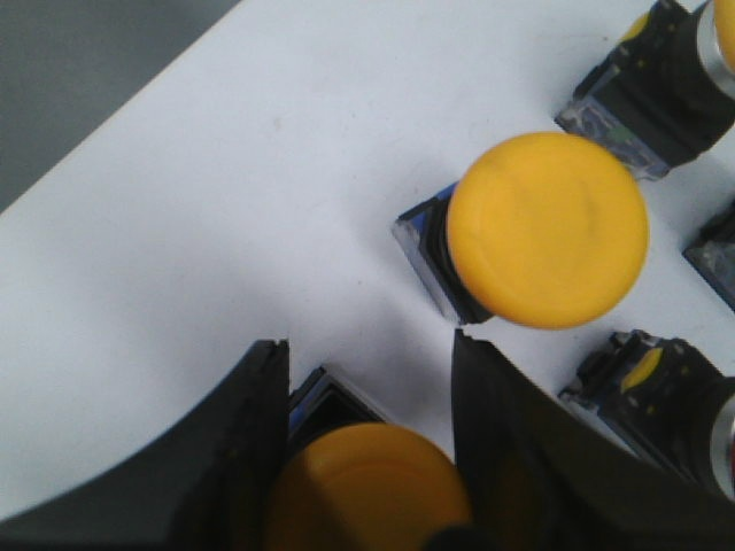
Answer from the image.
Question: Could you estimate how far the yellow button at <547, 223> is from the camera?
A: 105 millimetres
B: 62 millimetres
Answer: A

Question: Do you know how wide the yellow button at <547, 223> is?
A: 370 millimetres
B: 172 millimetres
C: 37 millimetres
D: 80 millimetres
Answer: C

